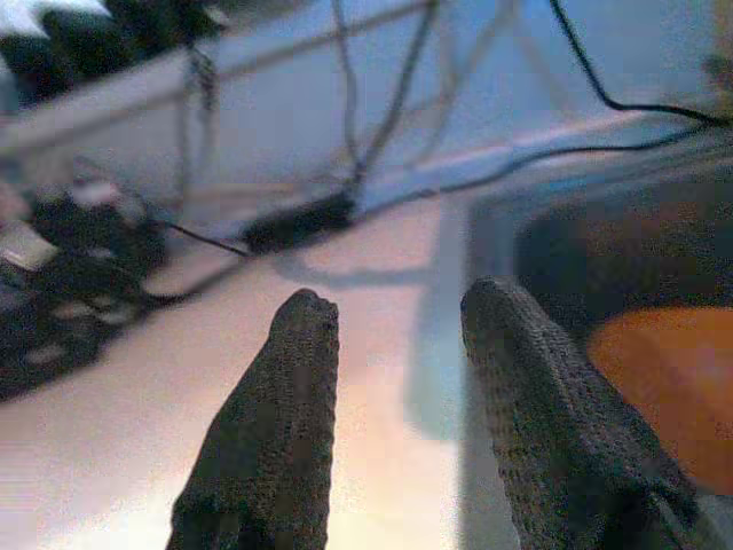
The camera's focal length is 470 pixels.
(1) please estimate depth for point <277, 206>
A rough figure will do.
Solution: ~57 centimetres
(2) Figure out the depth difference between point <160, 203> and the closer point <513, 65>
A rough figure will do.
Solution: ~15 centimetres
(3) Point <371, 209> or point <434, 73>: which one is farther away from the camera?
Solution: Point <371, 209>
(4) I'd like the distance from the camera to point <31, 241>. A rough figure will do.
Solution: ~52 centimetres
